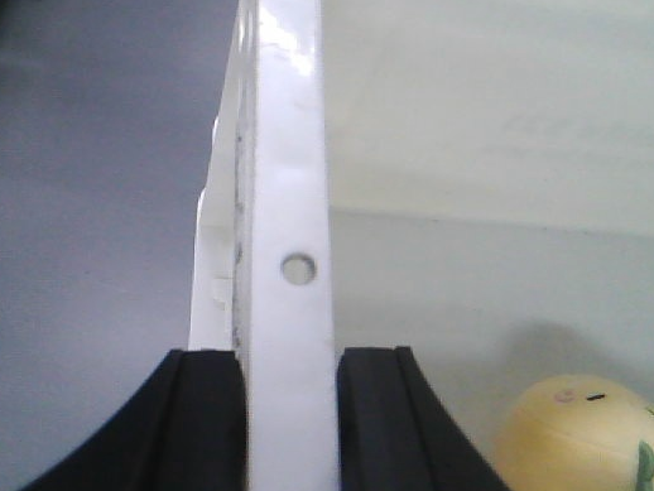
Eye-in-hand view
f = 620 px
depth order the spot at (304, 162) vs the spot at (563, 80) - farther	The spot at (563, 80)
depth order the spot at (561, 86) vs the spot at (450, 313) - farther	The spot at (450, 313)
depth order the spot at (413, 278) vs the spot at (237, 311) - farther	The spot at (413, 278)
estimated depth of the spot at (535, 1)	23.8 centimeters
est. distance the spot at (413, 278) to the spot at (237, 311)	38.0 centimeters
